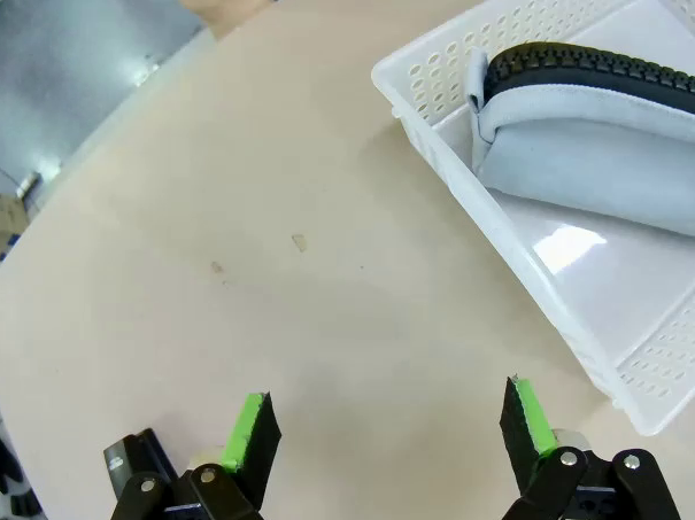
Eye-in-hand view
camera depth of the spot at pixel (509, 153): 19.4 centimeters.
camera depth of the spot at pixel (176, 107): 30.5 centimeters.
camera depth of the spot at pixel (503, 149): 19.4 centimeters.
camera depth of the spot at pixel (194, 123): 29.8 centimeters.
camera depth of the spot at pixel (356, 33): 28.4 centimeters.
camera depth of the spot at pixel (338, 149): 27.0 centimeters.
